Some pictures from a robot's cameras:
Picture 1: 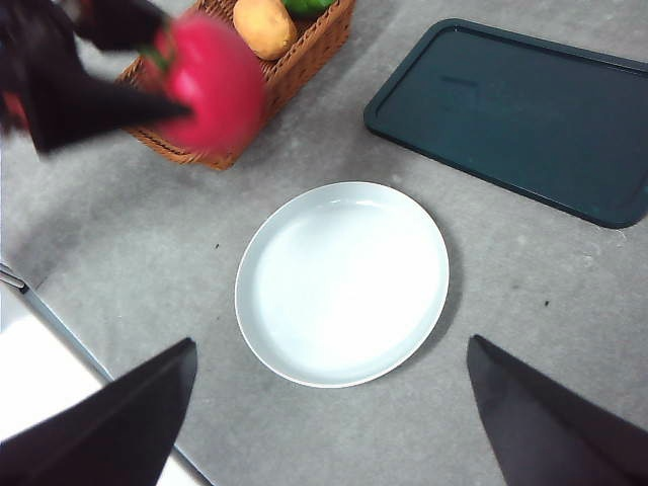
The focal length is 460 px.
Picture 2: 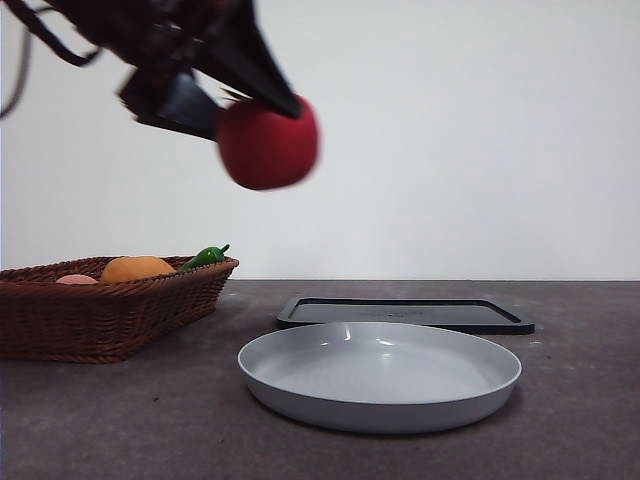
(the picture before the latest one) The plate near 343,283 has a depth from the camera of 0.393 meters.
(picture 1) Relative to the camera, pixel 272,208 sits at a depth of 0.459 meters.
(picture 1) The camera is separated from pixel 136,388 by 0.093 meters.
